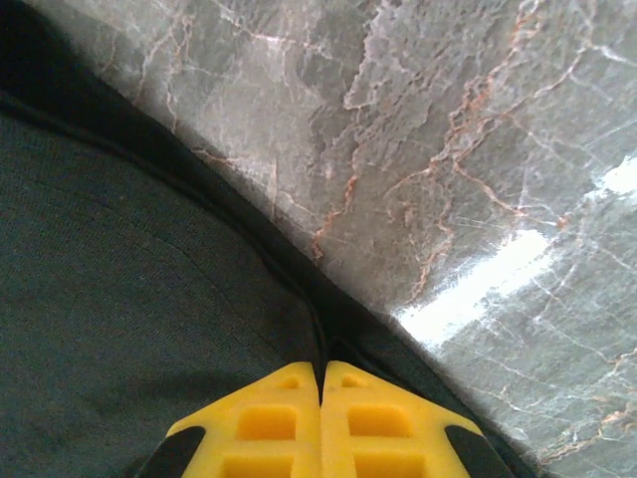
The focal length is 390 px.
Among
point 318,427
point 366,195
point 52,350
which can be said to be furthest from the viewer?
point 52,350

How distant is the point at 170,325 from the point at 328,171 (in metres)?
0.061

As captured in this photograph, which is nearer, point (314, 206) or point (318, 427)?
point (318, 427)

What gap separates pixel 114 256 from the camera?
0.322 feet

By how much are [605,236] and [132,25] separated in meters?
0.108

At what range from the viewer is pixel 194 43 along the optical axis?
79 millimetres

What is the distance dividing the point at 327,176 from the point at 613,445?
0.355 feet

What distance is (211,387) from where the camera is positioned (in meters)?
0.114

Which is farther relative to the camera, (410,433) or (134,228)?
(134,228)

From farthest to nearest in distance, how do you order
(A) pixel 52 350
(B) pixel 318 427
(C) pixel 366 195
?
(A) pixel 52 350, (C) pixel 366 195, (B) pixel 318 427

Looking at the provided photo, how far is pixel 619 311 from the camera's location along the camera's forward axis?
0.088 m

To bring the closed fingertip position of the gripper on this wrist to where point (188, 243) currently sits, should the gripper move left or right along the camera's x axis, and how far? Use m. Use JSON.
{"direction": "left", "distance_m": 0.033}

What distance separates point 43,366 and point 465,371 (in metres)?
0.131

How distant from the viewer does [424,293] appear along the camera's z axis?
9.6 cm

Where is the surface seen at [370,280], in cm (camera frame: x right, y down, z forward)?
(1.2, 1.1, 9.8)

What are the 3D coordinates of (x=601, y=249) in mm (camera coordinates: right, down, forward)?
(59, 3, 82)

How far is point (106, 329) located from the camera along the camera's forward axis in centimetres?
11.1

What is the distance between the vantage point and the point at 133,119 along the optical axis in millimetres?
89

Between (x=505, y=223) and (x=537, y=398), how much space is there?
0.055 metres

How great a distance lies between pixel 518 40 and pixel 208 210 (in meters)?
0.073

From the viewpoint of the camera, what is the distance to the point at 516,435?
4.43 inches

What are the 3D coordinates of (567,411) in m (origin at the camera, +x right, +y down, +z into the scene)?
(0.067, 0.048, 0.104)

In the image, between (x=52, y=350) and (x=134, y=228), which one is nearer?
(x=134, y=228)

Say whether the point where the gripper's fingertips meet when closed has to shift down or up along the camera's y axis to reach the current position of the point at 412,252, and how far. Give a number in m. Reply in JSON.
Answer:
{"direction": "up", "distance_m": 0.031}

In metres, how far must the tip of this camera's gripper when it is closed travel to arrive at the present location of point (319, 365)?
0.004

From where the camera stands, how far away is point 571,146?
74 mm

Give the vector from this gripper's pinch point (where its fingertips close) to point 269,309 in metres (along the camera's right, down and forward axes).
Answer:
(-0.014, -0.016, 0.007)
